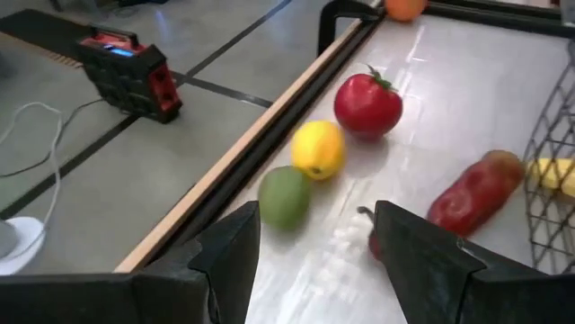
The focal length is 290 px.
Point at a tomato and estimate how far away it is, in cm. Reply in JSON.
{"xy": [367, 104], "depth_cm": 28.0}
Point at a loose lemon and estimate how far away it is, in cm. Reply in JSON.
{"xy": [316, 149], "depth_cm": 26.0}
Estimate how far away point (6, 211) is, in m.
1.280
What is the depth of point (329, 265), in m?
0.234
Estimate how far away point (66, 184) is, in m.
1.377
